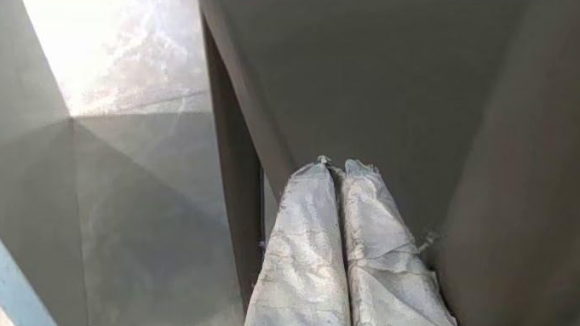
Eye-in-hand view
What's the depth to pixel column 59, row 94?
Close to 1.101 meters.

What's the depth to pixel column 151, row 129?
Close to 1.134 meters.

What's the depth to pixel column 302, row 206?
Close to 0.116 meters.

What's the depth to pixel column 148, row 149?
Close to 1.095 meters.

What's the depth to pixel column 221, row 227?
Close to 0.963 meters.

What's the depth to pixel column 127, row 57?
Close to 1.357 meters.

